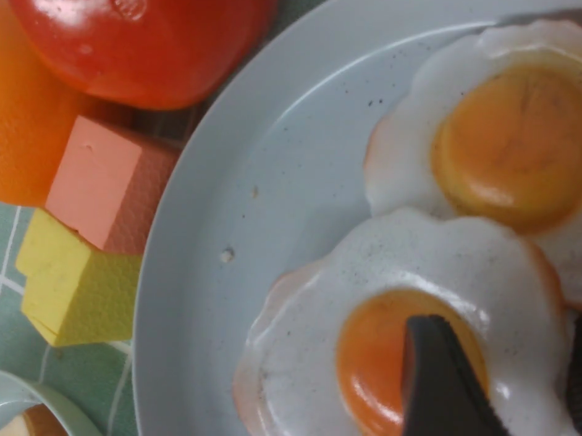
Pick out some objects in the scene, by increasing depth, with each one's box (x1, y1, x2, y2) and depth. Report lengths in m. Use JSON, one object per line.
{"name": "fried egg", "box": [233, 208, 576, 436], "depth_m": 0.138}
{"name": "pink foam block", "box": [45, 117, 180, 254], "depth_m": 0.179}
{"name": "yellow foam block", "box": [16, 209, 141, 346], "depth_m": 0.183}

